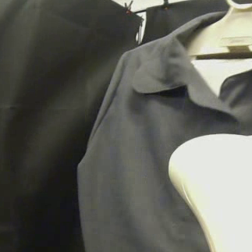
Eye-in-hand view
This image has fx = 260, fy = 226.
What's the depth to the spot at column 162, row 200 in mm?
311 millimetres.
800 millimetres — is the dark collared shirt seen at column 150, row 200 closer than that to the camera? Reply YES or NO.
YES.
How far back from the lens is the spot at column 128, row 38 in mm?
1382 millimetres.
